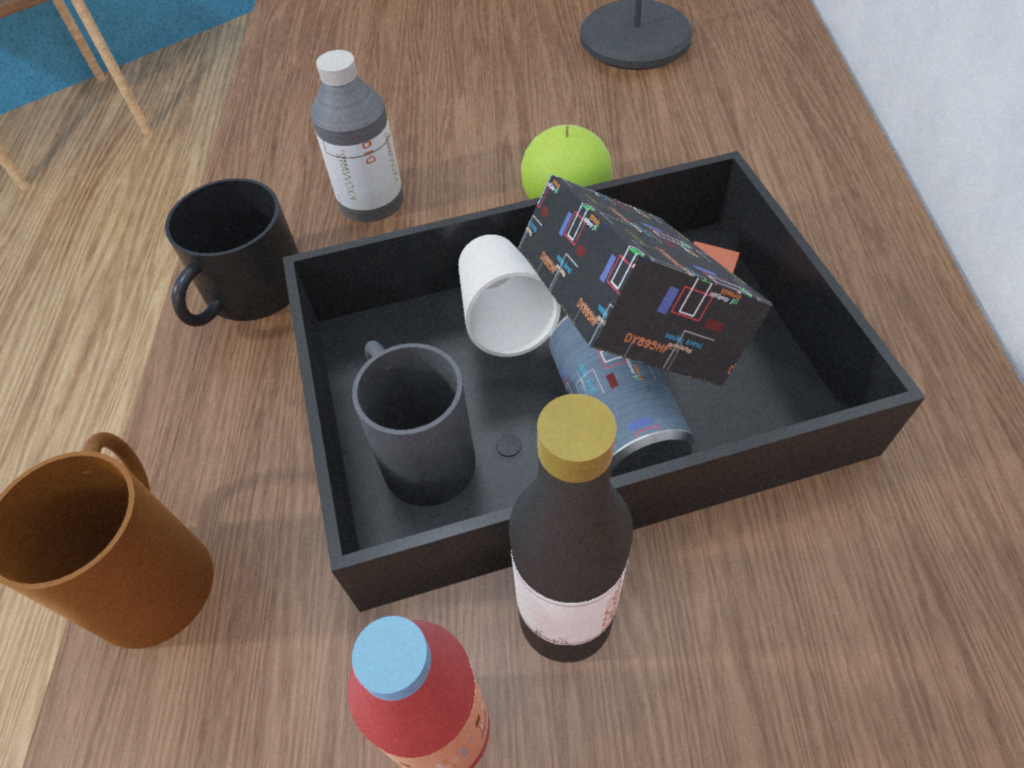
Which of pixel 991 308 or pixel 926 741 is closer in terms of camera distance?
pixel 926 741

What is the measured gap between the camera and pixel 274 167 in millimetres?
732

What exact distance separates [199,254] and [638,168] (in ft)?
1.35

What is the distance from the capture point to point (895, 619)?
17.78 inches

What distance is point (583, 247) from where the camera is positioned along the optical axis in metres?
0.45

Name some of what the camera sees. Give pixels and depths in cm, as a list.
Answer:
- cup [507, 302]: 57.9 cm

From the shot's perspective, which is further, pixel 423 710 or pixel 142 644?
pixel 142 644

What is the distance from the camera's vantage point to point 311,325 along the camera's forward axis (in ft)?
1.82

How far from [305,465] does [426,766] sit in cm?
24.7

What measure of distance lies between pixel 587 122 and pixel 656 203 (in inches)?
7.47

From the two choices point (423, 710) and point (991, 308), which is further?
point (991, 308)

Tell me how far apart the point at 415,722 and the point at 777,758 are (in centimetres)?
23.0

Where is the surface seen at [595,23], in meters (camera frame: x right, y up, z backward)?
(0.096, 0.414, -0.827)

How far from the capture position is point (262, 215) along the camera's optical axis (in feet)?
2.07

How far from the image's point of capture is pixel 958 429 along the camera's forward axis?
20.74 inches

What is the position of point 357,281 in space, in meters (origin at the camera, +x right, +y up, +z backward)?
(-0.125, 0.083, -0.584)

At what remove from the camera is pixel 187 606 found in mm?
459

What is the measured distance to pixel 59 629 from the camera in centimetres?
135.2
